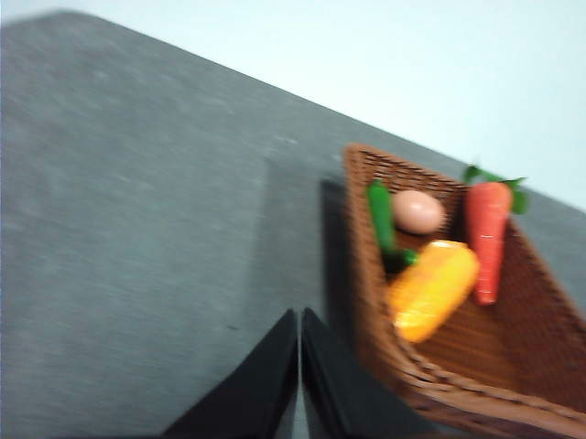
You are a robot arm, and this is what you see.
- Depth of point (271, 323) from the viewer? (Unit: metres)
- It's roughly 0.285 m from the lens.
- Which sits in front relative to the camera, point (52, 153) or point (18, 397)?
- Closer: point (18, 397)
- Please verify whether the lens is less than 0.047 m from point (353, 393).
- No
